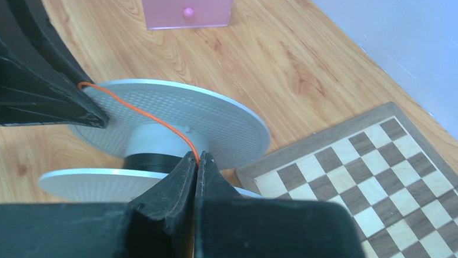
[request] Distance between end-effector fingertips and the chessboard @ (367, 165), in inches?
[reply] 12.0 inches
[request] What's the distance from the claw tips to the pink box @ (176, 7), in inches?
[reply] 13.7 inches
